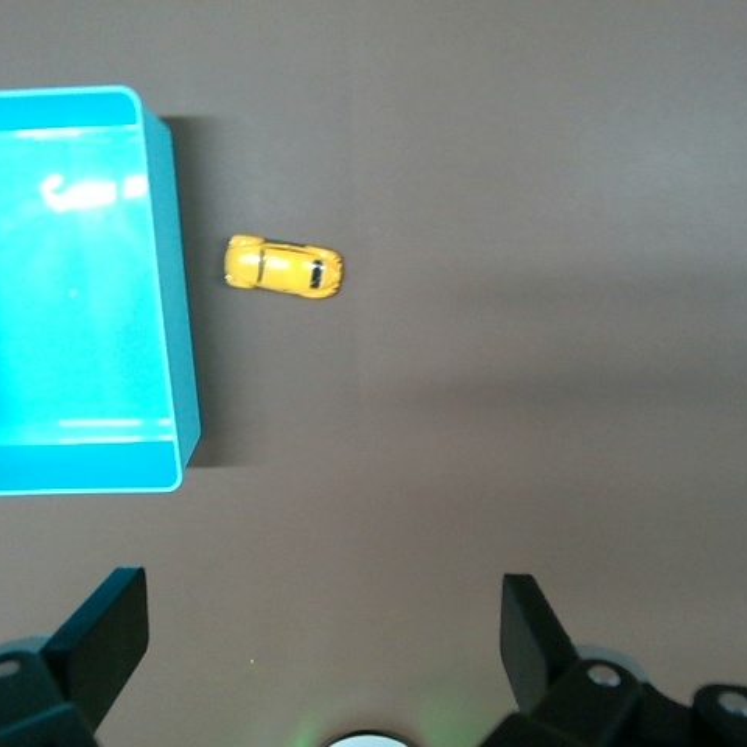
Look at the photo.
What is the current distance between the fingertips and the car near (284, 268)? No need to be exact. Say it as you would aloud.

Forty-one centimetres

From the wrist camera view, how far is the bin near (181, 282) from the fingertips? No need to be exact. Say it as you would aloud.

Forty-four centimetres

